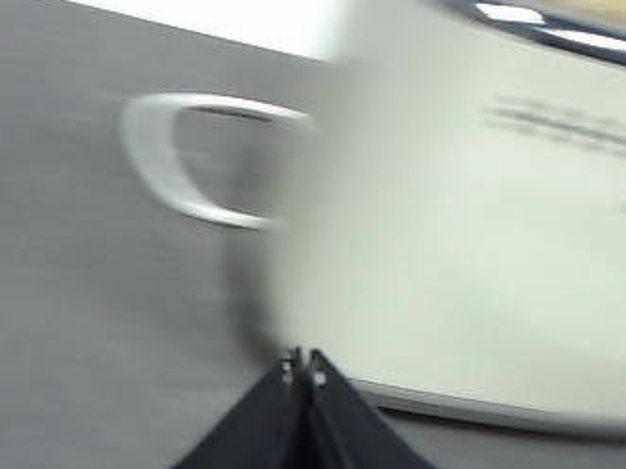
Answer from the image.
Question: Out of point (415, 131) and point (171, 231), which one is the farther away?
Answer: Point (171, 231)

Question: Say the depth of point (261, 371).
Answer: 38.3 centimeters

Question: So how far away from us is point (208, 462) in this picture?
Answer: 9.5 centimeters

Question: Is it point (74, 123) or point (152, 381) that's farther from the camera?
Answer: Point (74, 123)

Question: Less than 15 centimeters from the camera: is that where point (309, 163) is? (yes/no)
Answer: No

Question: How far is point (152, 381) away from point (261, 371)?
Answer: 5.1 centimeters

